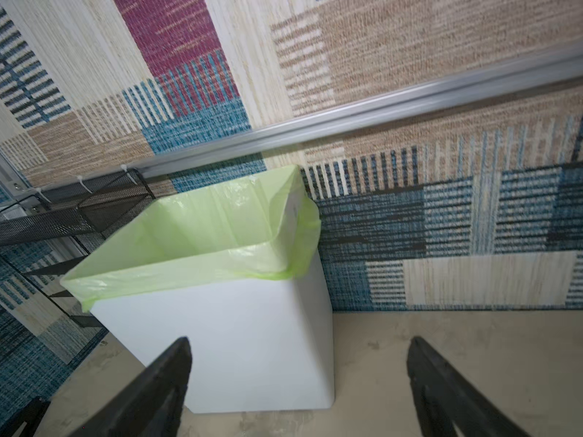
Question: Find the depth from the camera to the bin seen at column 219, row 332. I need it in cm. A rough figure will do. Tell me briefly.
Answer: About 31 cm.

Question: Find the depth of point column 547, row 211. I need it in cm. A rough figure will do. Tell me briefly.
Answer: About 35 cm.

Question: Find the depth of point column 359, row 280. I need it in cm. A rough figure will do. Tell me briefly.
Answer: About 51 cm.

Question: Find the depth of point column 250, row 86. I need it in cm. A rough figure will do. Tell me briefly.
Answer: About 37 cm.

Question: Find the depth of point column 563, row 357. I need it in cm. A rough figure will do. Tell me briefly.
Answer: About 35 cm.

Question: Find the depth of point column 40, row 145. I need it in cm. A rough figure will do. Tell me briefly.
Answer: About 54 cm.

